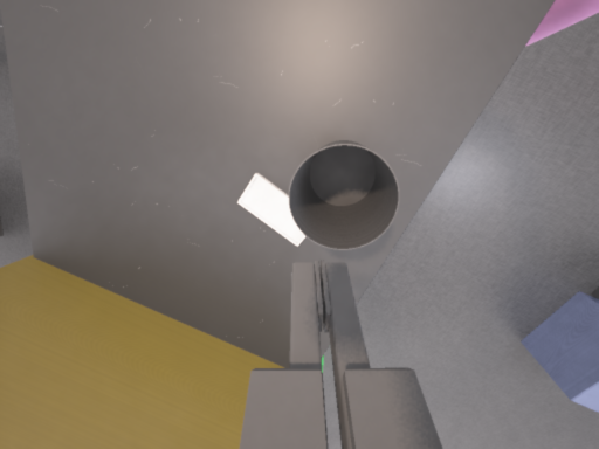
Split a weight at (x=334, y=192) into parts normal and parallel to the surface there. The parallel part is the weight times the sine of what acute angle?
About 0 degrees
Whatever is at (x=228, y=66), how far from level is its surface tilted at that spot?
About 0 degrees
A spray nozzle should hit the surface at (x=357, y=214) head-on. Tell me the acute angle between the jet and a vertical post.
About 89 degrees
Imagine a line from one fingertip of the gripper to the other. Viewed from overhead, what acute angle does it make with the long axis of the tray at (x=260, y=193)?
About 36 degrees
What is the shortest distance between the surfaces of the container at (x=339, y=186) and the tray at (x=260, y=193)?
About 3 centimetres
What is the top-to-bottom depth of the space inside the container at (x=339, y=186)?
About 18 centimetres
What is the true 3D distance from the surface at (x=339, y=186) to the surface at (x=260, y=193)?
About 16 centimetres
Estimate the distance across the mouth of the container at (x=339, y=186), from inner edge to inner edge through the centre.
About 13 centimetres
